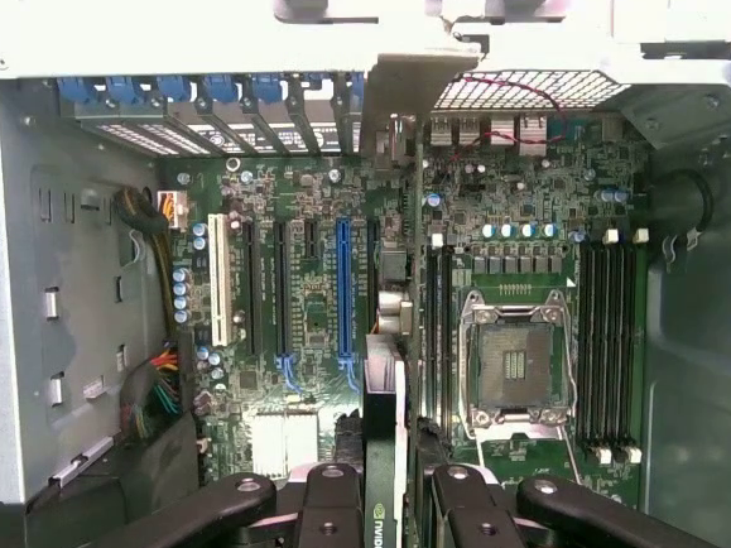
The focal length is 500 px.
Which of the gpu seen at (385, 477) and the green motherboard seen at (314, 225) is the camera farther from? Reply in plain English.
The green motherboard is further.
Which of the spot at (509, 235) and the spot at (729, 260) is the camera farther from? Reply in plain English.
The spot at (509, 235) is further.
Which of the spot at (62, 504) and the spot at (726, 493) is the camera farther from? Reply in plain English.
The spot at (726, 493) is further.
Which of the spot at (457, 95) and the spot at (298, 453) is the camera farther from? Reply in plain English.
The spot at (298, 453) is further.
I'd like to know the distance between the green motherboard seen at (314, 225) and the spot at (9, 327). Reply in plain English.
Just about 7.2 inches.
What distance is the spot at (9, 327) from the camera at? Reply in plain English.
It's 7.5 inches away.
